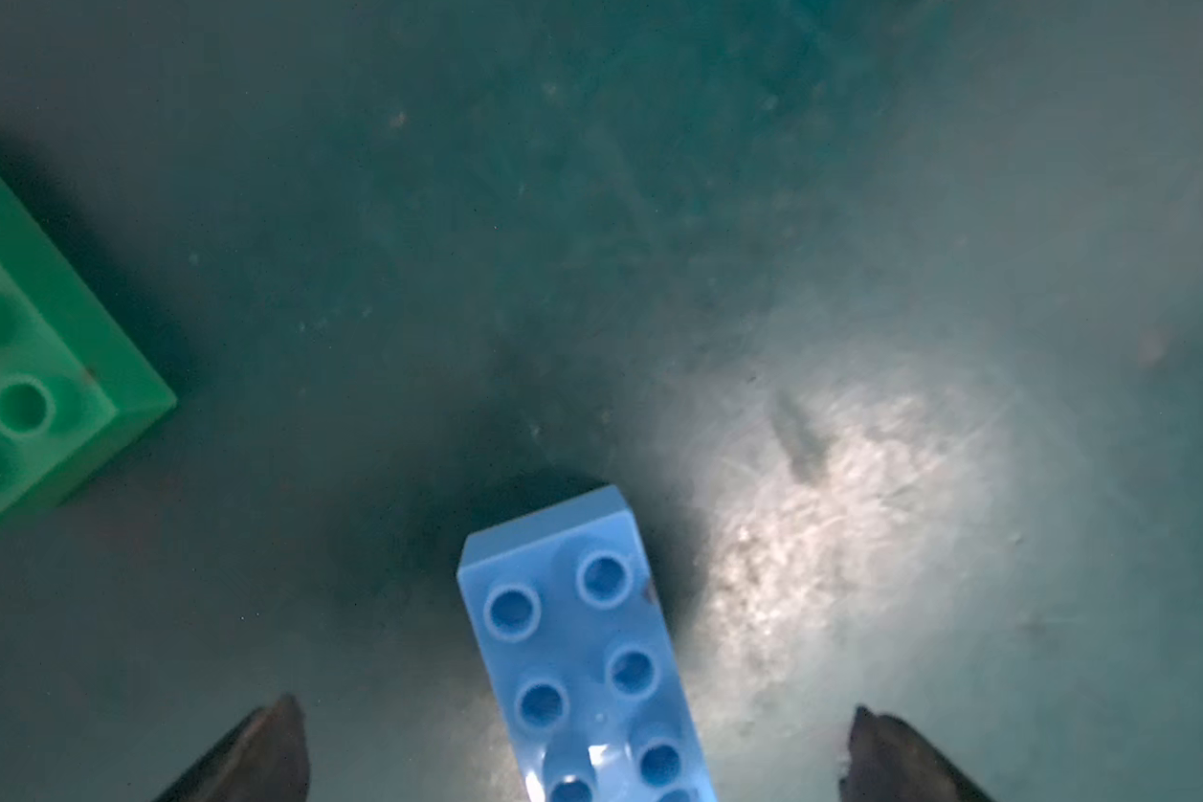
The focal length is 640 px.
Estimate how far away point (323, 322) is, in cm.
11.9
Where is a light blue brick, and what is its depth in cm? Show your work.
Location: (558, 589)
Edge pixels: (509, 732), (679, 677)
Apparent span = √((679 − 509)² + (732 − 677)²) = 179 px
Real span ≈ 3.0 cm
Distance from the camera = focal length × real span ÷ apparent span = 640 × 3.0 ÷ 179 = 10.7 cm
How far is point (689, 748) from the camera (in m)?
0.109
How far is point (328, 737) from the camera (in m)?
0.125
